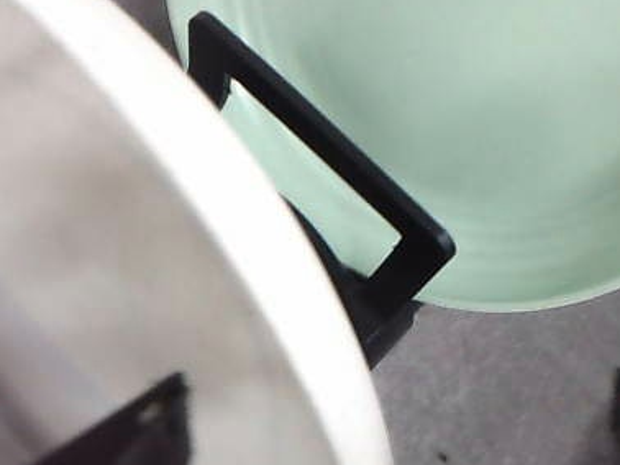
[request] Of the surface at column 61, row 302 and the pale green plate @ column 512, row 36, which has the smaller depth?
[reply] The surface at column 61, row 302.
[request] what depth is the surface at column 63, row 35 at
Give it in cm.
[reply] 9.8 centimeters.
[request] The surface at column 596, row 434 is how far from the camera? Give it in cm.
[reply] 28.3 centimeters.
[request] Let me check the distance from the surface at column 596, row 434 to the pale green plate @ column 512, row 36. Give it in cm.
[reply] 15.8 centimeters.
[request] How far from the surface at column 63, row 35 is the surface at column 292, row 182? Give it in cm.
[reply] 18.2 centimeters.
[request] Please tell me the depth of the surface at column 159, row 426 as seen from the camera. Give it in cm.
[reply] 11.2 centimeters.
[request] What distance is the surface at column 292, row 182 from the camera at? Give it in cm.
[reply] 27.8 centimeters.
